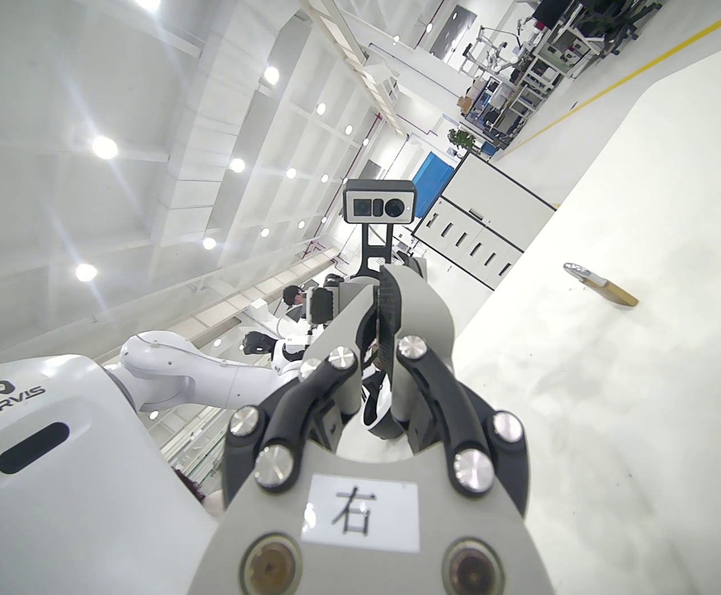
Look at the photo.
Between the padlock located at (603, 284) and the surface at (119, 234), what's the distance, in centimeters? 452.6 cm.
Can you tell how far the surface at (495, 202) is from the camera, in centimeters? 202.0 cm.
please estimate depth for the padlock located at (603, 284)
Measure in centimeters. 23.6 cm.
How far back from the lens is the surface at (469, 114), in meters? 5.326 m.
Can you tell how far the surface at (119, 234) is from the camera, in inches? 128.3 in.
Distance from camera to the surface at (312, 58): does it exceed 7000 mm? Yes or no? No.
